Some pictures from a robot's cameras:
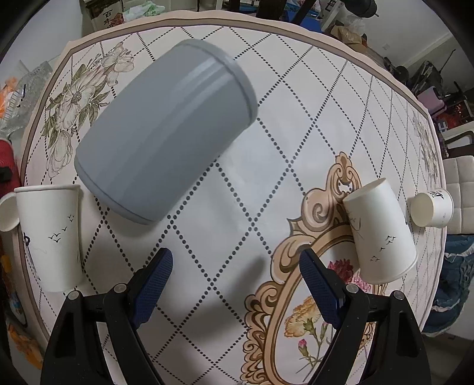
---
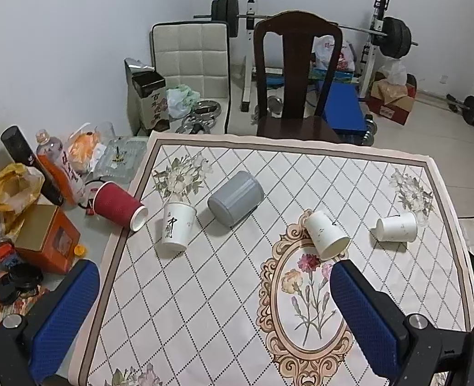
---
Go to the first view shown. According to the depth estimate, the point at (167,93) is 0.071m from the camera.
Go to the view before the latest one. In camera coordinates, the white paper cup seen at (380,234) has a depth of 0.127m.
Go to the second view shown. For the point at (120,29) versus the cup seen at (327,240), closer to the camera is the cup seen at (327,240).
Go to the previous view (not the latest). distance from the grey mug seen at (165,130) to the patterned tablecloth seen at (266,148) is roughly 0.102m
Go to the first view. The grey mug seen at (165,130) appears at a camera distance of 0.074m.
